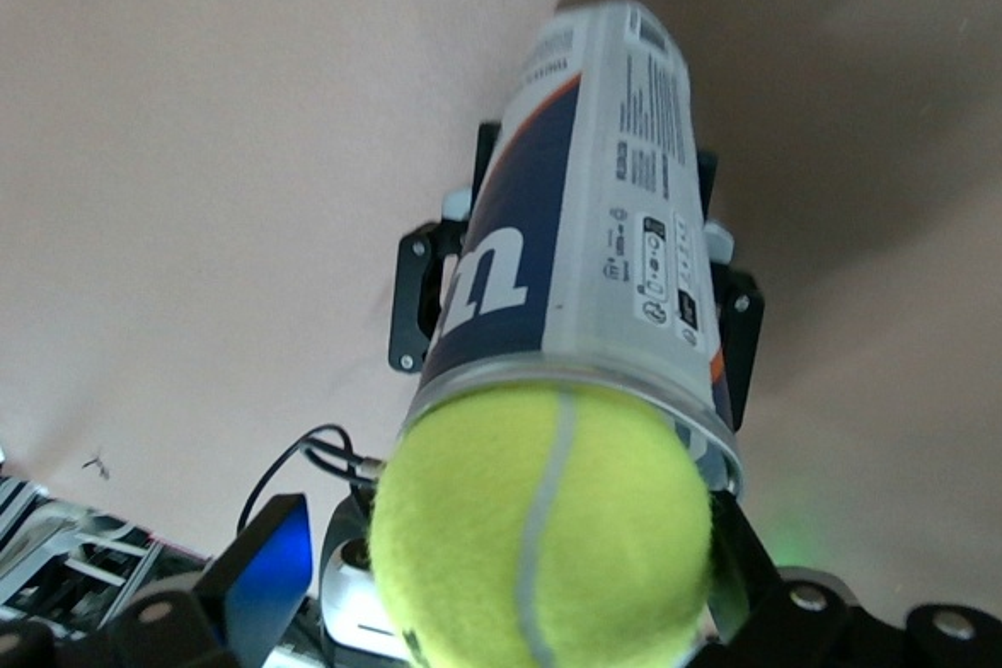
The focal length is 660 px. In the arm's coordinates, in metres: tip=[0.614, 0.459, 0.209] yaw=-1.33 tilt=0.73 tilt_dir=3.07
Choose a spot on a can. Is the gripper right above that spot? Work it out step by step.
Can: pixel (581, 285)
Spot straight below the gripper: (639, 80)
Gap right in the picture ≈ 0.010 m (measured parallel to the ground, though from here the point appears left of the landing spot)
Gap up in the picture ≈ 0.047 m (measured parallel to the ground, though from here the point appears below the landing spot)
Picture right, in the arm's axes = (cos(yaw), sin(yaw)) = (cos(-1.33), sin(-1.33)) = (0.238, -0.971)
Picture up, in the arm's axes = (-sin(yaw), cos(yaw)) = (0.971, 0.238)
Move = gap right · picture right + gap up · picture up = 0.010 · (0.238, -0.971) + 0.047 · (0.971, 0.238) = (0.048, 0.001) m
New position = tip + move = (0.614, 0.459) + (0.048, 0.001) = (0.662, 0.460) m
Length of the move = √(0.048² + 0.001²) = 0.048 m
Lined up (within 0.02 m)? 0.048 ≥ 0.02, so no
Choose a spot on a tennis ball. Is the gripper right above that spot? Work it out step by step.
Tennis ball: pixel (542, 515)
Spot straight below the gripper: (639, 80)
Gap right in the picture ≈ 0.014 m (measured parallel to the ground, though from here the point appears left of the landing spot)
Gap up in the picture ≈ 0.046 m (measured parallel to the ground, though from here the point appears below the landing spot)
Picture right, in the arm's axes = (cos(yaw), sin(yaw)) = (cos(-1.33), sin(-1.33)) = (0.238, -0.971)
Picture up, in the arm's axes = (-sin(yaw), cos(yaw)) = (0.971, 0.238)
Move = gap right · picture right + gap up · picture up = 0.014 · (0.238, -0.971) + 0.046 · (0.971, 0.238) = (0.048, -0.003) m
New position = tip + move = (0.614, 0.459) + (0.048, -0.003) = (0.662, 0.456) m
Length of the move = √(0.048² + (-0.003)²) = 0.048 m
Lined up (within 0.02 m)? 0.048 ≥ 0.02, so no
